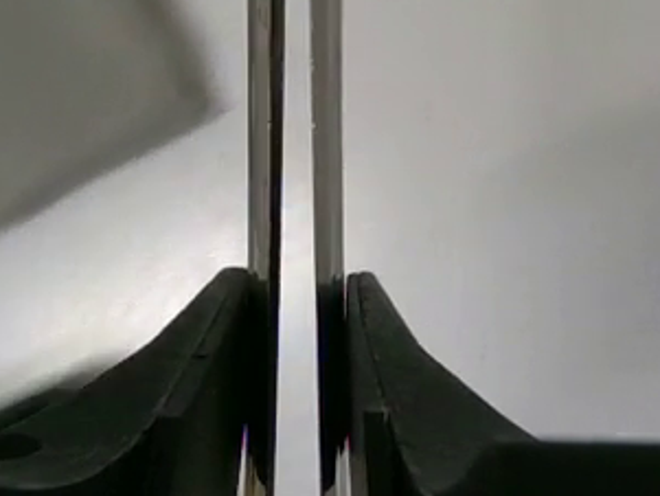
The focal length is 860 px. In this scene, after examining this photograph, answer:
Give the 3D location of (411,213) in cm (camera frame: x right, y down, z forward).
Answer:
(3.0, -1.3, 31.5)

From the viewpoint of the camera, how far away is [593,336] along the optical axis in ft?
1.008

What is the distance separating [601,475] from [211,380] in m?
0.071

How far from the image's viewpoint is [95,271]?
13.43 inches

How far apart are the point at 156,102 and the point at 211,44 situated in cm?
3.0

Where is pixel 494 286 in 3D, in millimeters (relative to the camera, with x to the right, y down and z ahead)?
(59, 13, 312)

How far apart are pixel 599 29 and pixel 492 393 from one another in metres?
0.135

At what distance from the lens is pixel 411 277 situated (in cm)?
31.8

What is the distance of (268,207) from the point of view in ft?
1.064

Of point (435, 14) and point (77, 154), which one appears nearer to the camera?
point (435, 14)

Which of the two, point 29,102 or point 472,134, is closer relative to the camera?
point 472,134

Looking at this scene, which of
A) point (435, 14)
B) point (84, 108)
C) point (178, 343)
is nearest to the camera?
point (178, 343)

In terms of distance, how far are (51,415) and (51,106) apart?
0.263 metres

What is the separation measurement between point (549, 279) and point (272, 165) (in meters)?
0.109

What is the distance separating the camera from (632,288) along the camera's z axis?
0.994 ft

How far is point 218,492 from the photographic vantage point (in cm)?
10.7

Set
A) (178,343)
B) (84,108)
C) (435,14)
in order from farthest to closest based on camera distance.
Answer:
(84,108), (435,14), (178,343)

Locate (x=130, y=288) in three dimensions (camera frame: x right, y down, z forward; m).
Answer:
(-0.078, 0.015, 0.339)

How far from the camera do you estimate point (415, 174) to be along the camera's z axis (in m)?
0.314

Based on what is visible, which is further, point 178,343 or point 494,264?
point 494,264

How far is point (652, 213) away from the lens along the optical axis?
29.9 centimetres

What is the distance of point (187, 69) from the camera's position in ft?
1.055

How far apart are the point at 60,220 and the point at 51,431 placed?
274 mm
